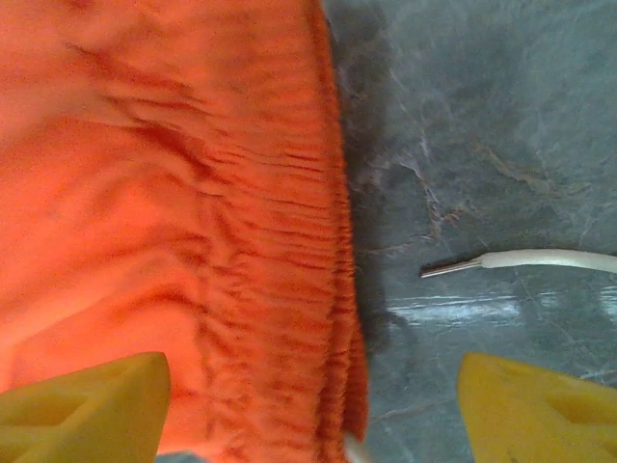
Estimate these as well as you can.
(1) how far forward along the approach axis is the white drawstring at [603, 262] relative to the finger tips
A) 1.1 cm
B) 0.6 cm
C) 2.1 cm
Solution: C)
(2) vertical offset of the white drawstring at [603, 262] from the tool axis in the gripper's own frame? Answer in cm.
Solution: 1.8 cm up
(3) What direction, left or right, puts the gripper in line with the white drawstring at [603, 262]?
A) left
B) right
Solution: B)
